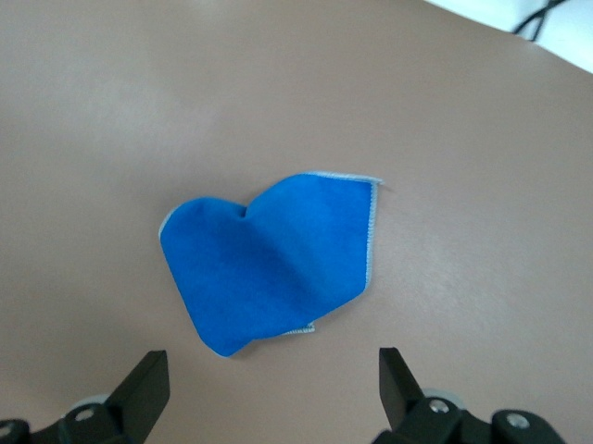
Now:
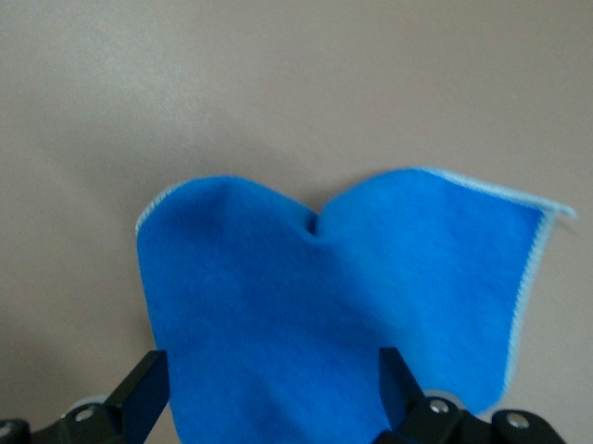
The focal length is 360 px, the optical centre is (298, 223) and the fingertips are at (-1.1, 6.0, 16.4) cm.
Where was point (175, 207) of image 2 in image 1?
[177, 219]
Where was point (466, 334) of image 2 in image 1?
[342, 256]
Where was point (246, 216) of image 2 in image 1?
[213, 215]
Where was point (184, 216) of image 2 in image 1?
[183, 223]
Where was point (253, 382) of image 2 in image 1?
[234, 302]
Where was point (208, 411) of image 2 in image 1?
[214, 322]
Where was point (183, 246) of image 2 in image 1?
[185, 239]
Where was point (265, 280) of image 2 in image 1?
[230, 247]
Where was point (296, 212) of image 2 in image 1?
[236, 208]
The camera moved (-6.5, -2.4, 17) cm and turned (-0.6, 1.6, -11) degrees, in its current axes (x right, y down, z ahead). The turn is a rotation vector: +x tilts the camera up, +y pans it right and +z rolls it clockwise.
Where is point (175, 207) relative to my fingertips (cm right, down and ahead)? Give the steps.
Same point in image 1: (177, 219)
Lens distortion: small
Without the rotation = (177, 219) rotated by (0.6, -1.6, 11) degrees = (169, 191)
Disparity in y = 191 − 207 = -16 px
Pixels from centre = 191 − 223 = -32 px
Depth = (focal length × move down − pixels from centre × move ahead) ÷ disparity = (360 × (-2.4) − (-32) × 17) ÷ (-16) = (-864 − (-544)) ÷ (-16) = -320 ÷ (-16) = 20.0 cm
Right of the camera = (x − centre x) × depth ÷ focal length = (175 − 298) × 20.0 ÷ 360 = -6.8 cm
Down from the camera = (y − centre y) × depth ÷ focal length = (207 − 223) × 20.0 ÷ 360 = -0.9 cm
From the fingertips = (right, down, depth) − fingertips = (-6.8, -0.9, 20.0) − (-1.1, 6.0, 16.4) = (-5.7, -6.9, 3.6) cm
Between the fingers? no
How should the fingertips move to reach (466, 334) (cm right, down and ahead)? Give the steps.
Same point in image 1: (342, 256)
Lens distortion: small
Without the rotation = (342, 256) rotated by (0.6, -1.6, 11) degrees = (325, 259)
Disparity in x = 325 − 466 = -141 px
Pixels from centre = 325 − 298 = 27 px
Depth = (focal length × move right − pixels from centre × move ahead) ÷ disparity = (360 × (-6.5) − 27 × 17) ÷ (-141) = (-2340 − 459) ÷ (-141) = -2799 ÷ (-141) = 19.9 cm
Right of the camera = (x − centre x) × depth ÷ focal length = (466 − 298) × 19.9 ÷ 360 = 9.3 cm
Down from the camera = (y − centre y) × depth ÷ focal length = (334 − 223) × 19.9 ÷ 360 = 6.1 cm
From the fingertips = (right, down, depth) − fingertips = (9.3, 6.1, 19.9) − (-1.1, 6.0, 16.4) = (10.4, 0.1, 3.5) cm
Between the fingers? no
